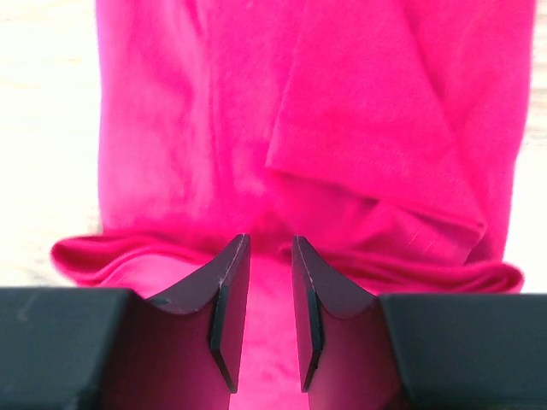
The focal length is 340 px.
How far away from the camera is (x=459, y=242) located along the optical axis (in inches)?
5.76

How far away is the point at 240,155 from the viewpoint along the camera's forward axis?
0.178 metres

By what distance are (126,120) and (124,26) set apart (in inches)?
2.00

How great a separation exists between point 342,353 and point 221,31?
0.547 feet

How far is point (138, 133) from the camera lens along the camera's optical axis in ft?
0.629

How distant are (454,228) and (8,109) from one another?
0.986 ft

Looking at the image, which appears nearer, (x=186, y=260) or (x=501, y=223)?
(x=501, y=223)

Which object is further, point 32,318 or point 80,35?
point 80,35

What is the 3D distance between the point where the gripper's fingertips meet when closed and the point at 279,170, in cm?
4.0

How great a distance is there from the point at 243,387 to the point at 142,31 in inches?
8.57

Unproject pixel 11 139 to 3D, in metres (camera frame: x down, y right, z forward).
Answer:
(-0.048, -0.196, 0.247)

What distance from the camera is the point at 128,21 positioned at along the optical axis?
18.2cm

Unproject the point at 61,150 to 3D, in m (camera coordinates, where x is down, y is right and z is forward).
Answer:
(-0.038, -0.149, 0.233)

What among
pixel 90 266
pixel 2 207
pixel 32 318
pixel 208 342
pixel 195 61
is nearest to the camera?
pixel 32 318

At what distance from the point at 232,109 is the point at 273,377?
0.157m

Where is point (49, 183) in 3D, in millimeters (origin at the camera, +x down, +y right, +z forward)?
(-16, -164, 242)

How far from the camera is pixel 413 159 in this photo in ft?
0.492

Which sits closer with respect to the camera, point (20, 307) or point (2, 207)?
point (20, 307)

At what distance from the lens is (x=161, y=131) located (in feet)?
0.623

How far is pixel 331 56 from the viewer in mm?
154

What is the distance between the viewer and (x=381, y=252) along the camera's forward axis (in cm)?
15.6

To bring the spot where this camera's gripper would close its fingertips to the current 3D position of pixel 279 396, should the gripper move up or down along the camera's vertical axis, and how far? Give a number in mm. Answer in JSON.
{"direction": "down", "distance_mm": 98}

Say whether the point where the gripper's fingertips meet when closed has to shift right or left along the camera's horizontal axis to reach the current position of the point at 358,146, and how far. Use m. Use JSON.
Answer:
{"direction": "right", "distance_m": 0.042}

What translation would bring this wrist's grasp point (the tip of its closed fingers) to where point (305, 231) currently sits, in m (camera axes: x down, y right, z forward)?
(-0.004, 0.018, 0.021)

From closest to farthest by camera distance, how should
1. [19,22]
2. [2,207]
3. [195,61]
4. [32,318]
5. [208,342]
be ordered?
1. [32,318]
2. [208,342]
3. [195,61]
4. [19,22]
5. [2,207]

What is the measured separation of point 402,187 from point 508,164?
0.045 meters

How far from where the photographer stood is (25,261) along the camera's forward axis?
0.875ft
